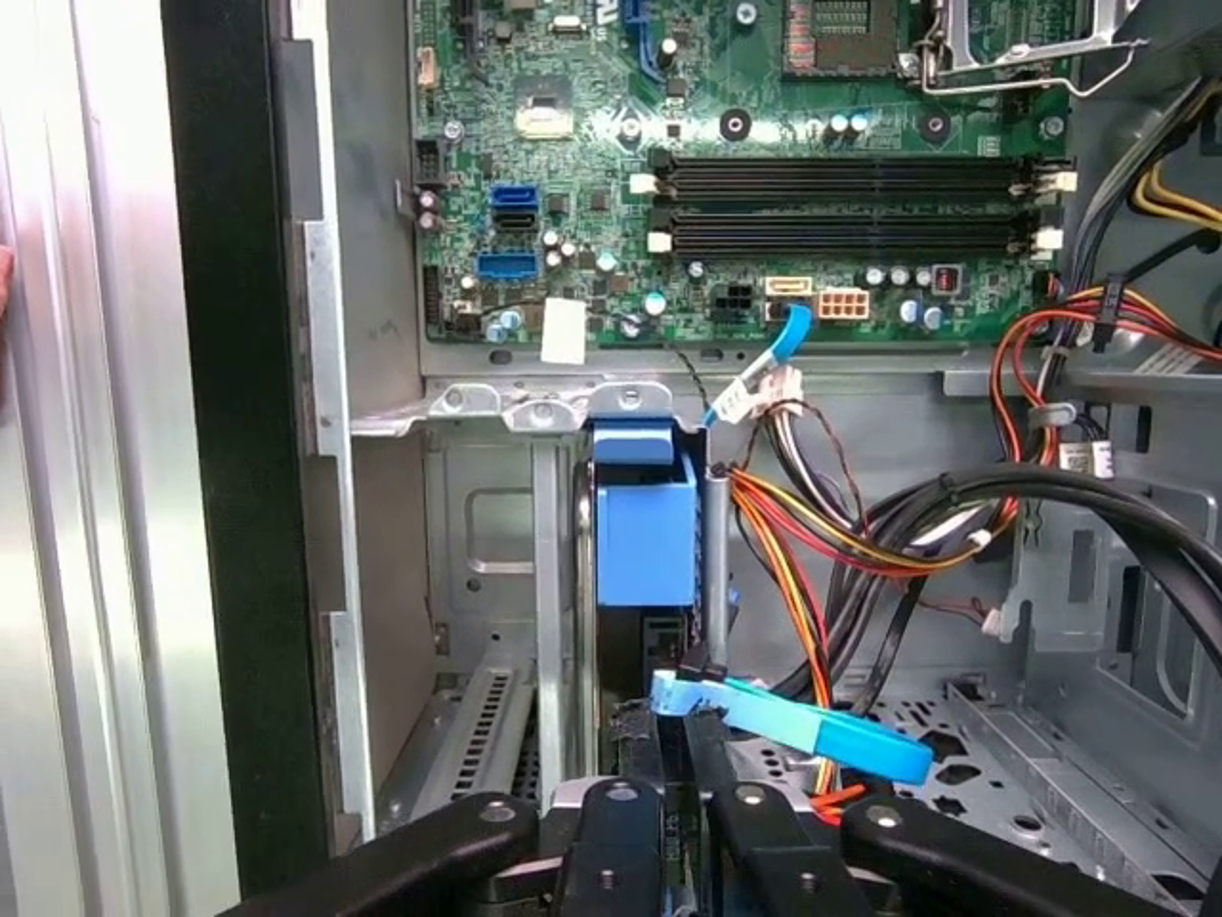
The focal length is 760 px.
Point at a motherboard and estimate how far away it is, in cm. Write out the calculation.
Location: (680, 167)
Edges: (415, 173), (1070, 173)
Size in the image = 1070 - 415 = 655 px
True size ≈ 23.9 cm
Depth = focal length * true size / size in the image = 760 * 23.9 / 655 = 27.7 cm
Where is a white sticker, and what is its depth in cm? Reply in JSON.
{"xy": [562, 314], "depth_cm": 24.3}
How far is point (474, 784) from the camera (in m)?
0.23
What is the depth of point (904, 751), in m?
0.16
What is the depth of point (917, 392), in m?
0.31
